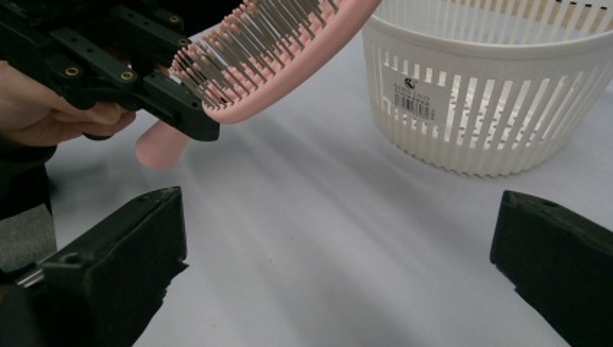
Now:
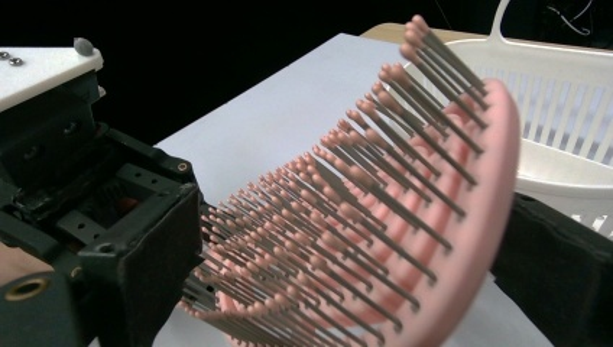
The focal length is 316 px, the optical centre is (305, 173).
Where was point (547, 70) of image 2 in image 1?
out of view
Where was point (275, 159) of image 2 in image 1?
hidden
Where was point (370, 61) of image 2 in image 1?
out of view
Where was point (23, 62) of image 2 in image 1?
out of view
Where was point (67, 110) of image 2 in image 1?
out of view
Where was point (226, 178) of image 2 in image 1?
hidden
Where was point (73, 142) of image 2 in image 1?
out of view
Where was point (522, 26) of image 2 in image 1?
out of view
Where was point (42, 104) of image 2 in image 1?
out of view
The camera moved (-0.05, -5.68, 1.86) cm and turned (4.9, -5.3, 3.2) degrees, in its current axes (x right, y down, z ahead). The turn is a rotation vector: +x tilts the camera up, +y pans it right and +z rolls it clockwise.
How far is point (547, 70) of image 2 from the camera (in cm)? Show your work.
Match in image 1: out of view, so can't triangulate
Depth ≈ 19.3 cm
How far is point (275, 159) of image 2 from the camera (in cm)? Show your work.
Match in image 1: hidden, so can't triangulate
Depth ≈ 36.0 cm
